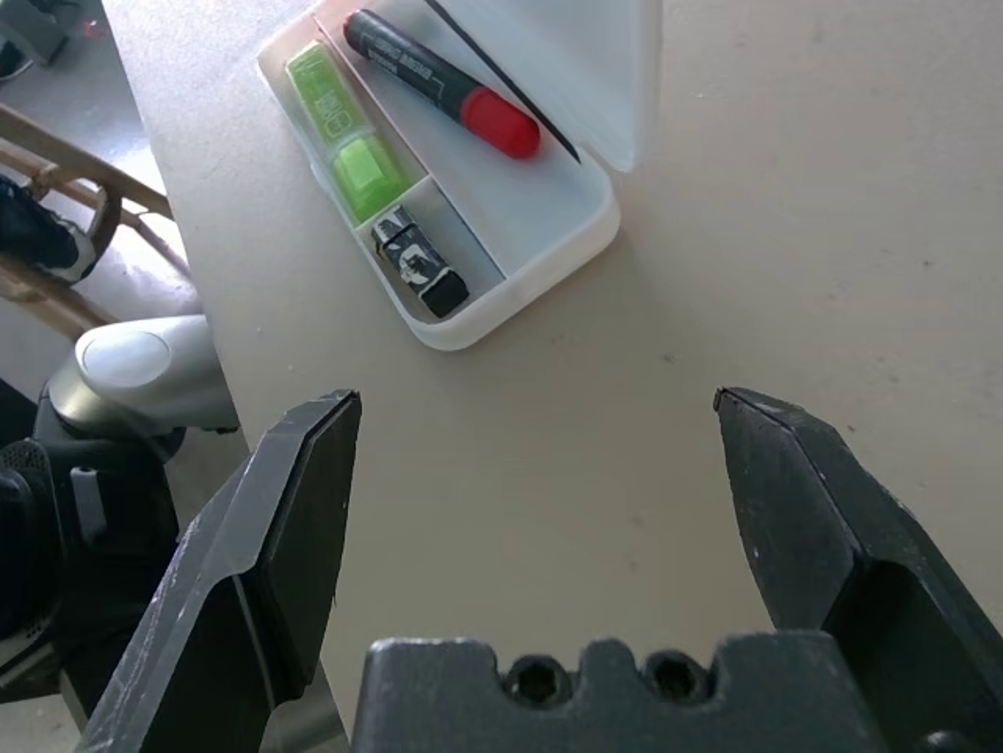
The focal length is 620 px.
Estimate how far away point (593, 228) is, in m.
0.19
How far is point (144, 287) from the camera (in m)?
1.34
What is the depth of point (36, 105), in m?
1.77
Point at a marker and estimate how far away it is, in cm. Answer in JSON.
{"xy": [489, 116], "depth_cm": 22.0}
